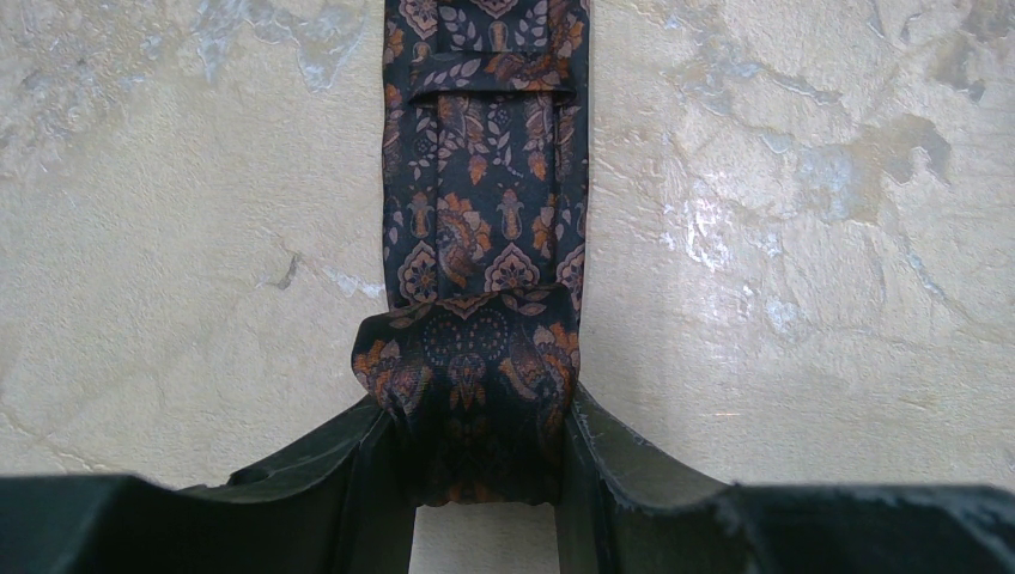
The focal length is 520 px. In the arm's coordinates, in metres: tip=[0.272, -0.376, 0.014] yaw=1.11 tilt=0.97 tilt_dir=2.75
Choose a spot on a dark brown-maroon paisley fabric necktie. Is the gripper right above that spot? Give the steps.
Dark brown-maroon paisley fabric necktie: pixel (467, 355)
Spot straight below the gripper: (488, 374)
Gap right in the picture ~ 0.001 m
Gap up in the picture ~ 0.005 m
Picture right, in the arm's axes = (cos(yaw), sin(yaw)) = (cos(1.11), sin(1.11)) = (0.445, 0.896)
Picture up, in the arm's axes = (-sin(yaw), cos(yaw)) = (-0.896, 0.445)
Move = gap right * picture right + gap up * picture up = 0.001 * (0.445, 0.896) + 0.005 * (-0.896, 0.445) = (-0.004, 0.003) m
Goal = tip + move = (0.272, -0.376) + (-0.004, 0.003) = (0.268, -0.373) m
Length of the move = sqrt((-0.004)**2 + 0.003**2) = 0.005 m
Lined up (within 0.02 m)? 0.005 < 0.02, so yes
